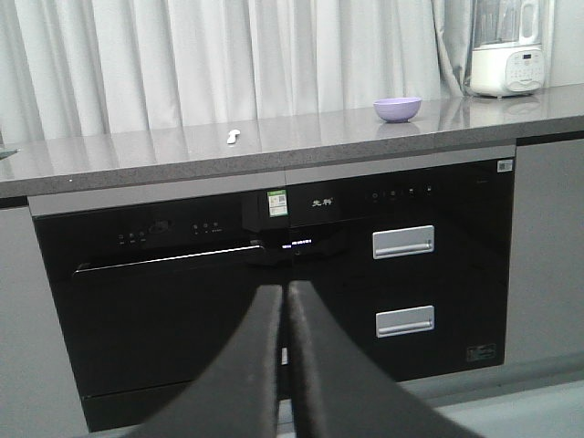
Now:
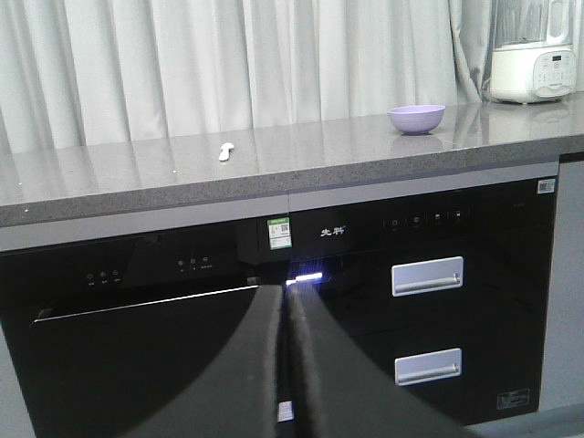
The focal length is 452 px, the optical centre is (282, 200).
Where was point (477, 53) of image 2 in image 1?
[460, 52]
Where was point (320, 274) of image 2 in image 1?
[312, 240]
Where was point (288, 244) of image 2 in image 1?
[285, 212]
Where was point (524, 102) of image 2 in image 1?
[499, 96]
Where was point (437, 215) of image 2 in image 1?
[411, 190]
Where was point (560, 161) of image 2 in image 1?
[517, 144]
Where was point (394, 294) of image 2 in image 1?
[375, 257]
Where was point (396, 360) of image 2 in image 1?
[377, 315]
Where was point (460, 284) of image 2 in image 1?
[432, 249]
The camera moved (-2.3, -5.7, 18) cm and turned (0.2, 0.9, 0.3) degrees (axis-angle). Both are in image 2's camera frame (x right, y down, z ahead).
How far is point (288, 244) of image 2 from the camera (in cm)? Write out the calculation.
In image 1: (285, 212)
Lens distortion: small
With the camera's turn undone = (285, 212) rotated by (-0.2, -0.9, -0.3) degrees = (278, 214)
Shift in y = 214 - 244 = -30 px
Pixels from centre = 214 - 200 = 14 px
Depth = (focal length · move down - pixels from centre · move ahead) / shift = (452 · (-5.7) - 14 · 18) / (-30) = (-2576.4 - 252) / (-30) = -2828.4 / (-30) = 94.3 cm
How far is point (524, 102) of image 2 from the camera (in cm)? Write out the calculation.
In image 1: (499, 96)
Lens distortion: small
With the camera's turn undone = (499, 96) rotated by (-0.2, -0.9, -0.3) degrees = (490, 97)
Shift in x = 490 - 524 = -34 px
Pixels from centre = 490 - 282 = 208 px
Depth = (focal length · move right - pixels from centre · move ahead) / shift = (452 · (-2.3) - 208 · 18) / (-34) = (-1039.6 - 3744) / (-34) = -4783.6 / (-34) = 140.7 cm
